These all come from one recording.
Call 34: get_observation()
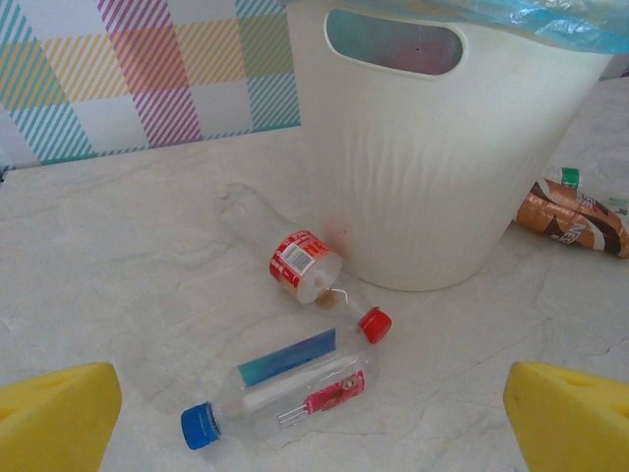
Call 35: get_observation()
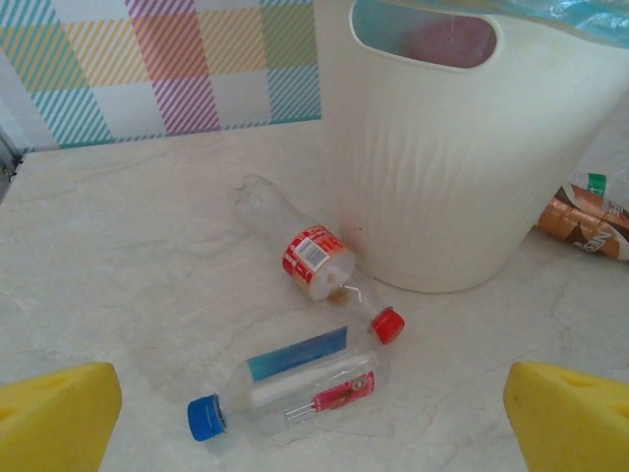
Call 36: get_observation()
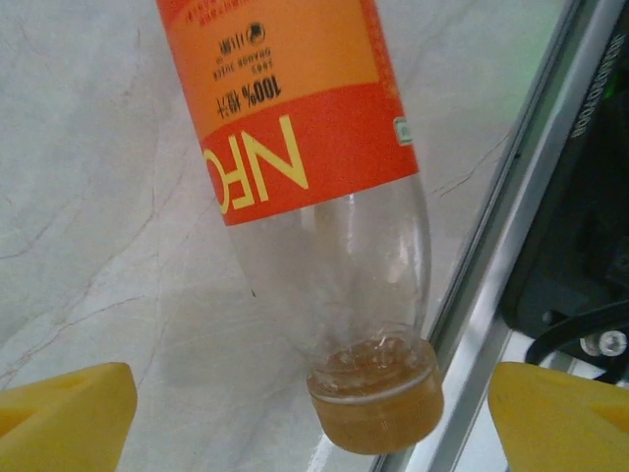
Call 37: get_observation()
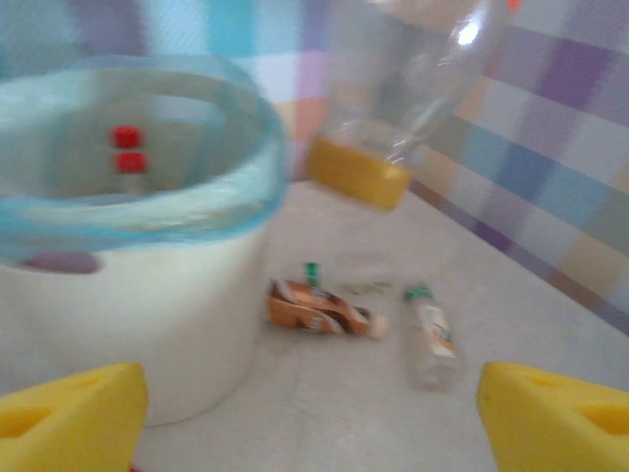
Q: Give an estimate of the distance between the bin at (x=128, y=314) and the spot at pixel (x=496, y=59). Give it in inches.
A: 28.5 inches
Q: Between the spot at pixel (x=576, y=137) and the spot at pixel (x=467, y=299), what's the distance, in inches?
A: 12.5 inches
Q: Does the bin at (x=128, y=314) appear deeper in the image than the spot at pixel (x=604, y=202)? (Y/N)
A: N
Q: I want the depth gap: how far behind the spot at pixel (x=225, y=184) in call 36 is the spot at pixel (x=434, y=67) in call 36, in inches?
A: 2.0 inches
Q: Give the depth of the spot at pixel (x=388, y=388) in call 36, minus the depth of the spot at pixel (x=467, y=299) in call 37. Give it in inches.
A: -19.7 inches
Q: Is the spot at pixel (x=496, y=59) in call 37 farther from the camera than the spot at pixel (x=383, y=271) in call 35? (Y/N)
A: Y
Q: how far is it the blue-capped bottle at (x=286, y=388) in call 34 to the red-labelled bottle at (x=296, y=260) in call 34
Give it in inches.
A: 4.7 inches
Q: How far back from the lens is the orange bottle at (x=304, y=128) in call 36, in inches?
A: 3.3 inches
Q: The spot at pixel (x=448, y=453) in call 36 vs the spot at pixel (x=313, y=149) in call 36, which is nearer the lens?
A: the spot at pixel (x=313, y=149) in call 36
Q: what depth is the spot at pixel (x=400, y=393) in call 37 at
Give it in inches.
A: 18.4 inches
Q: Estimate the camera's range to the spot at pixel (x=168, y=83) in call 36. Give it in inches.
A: 5.4 inches
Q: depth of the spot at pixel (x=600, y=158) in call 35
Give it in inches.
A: 21.7 inches
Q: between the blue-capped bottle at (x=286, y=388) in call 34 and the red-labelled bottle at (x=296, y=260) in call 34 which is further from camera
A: the red-labelled bottle
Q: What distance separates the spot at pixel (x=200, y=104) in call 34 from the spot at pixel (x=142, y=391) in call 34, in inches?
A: 17.3 inches
